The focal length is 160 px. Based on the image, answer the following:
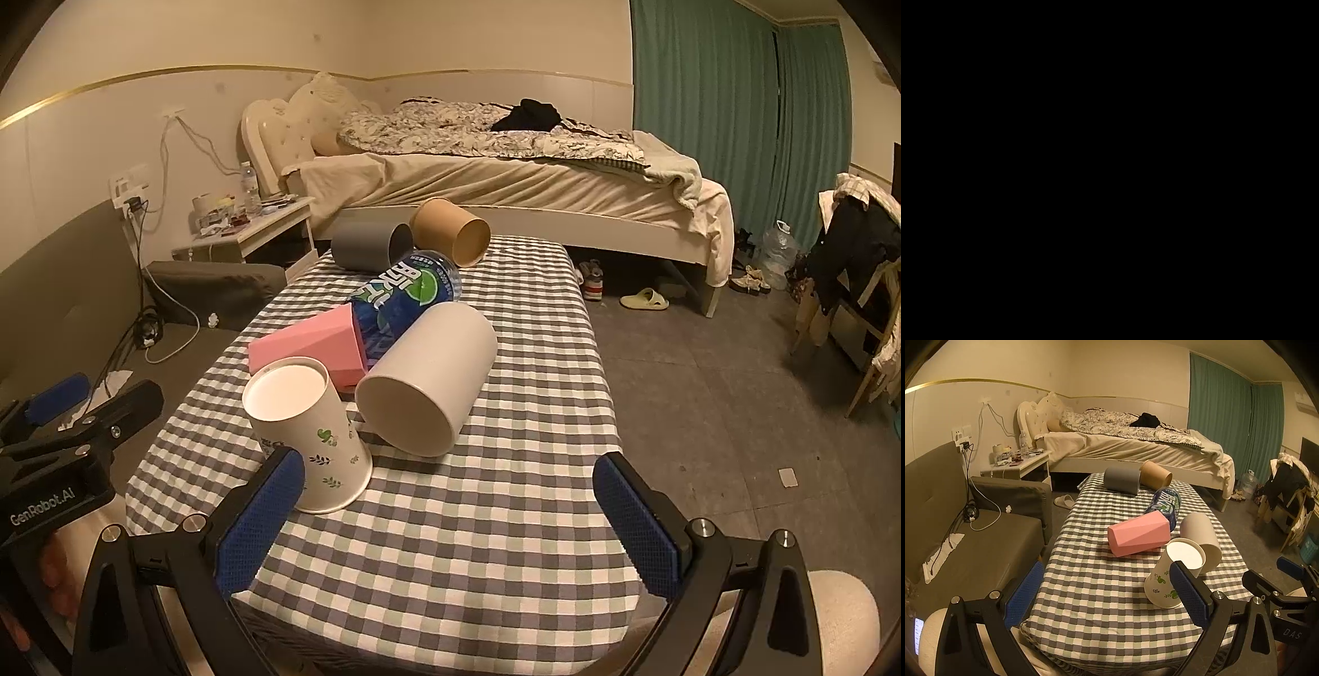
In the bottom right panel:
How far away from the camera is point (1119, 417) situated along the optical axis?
5.270 feet

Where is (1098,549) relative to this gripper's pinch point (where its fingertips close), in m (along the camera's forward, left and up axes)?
(0.142, 0.014, -0.022)

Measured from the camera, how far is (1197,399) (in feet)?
6.149

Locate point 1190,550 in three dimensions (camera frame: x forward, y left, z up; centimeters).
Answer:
(17.3, -10.3, -4.1)

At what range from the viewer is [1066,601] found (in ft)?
0.613

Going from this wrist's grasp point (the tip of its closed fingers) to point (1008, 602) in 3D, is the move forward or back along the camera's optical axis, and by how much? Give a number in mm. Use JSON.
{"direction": "back", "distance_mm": 71}

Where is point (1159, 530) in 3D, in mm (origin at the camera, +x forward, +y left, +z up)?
(245, -86, -21)

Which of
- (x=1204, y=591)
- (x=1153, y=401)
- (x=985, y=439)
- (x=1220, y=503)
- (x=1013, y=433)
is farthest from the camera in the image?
(x=1153, y=401)

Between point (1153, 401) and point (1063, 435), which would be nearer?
point (1063, 435)

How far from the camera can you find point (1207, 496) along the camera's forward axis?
1.533 m

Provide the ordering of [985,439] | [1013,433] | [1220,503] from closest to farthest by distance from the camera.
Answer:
[985,439], [1013,433], [1220,503]

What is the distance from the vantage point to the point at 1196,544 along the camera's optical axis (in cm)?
17.8

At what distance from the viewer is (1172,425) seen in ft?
7.303

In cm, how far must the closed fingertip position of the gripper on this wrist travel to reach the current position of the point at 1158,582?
9.1

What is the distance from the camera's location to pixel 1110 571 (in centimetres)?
23.3

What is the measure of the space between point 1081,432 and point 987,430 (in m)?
0.840

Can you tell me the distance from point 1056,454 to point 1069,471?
0.198 m

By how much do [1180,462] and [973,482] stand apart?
1.529 metres

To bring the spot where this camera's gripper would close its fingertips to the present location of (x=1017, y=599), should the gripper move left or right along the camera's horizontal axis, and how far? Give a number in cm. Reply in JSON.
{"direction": "left", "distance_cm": 4.7}

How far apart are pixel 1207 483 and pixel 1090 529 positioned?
1.381 metres

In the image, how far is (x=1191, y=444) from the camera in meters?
1.091

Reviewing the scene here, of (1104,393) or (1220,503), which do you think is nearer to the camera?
(1220,503)

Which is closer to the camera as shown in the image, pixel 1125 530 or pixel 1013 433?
pixel 1125 530

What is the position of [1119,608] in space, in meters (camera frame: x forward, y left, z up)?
(0.183, -0.018, -0.119)

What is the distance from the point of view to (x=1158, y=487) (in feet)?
1.480

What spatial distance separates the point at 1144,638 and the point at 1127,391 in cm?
290.8

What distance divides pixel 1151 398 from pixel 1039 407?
1.835 metres
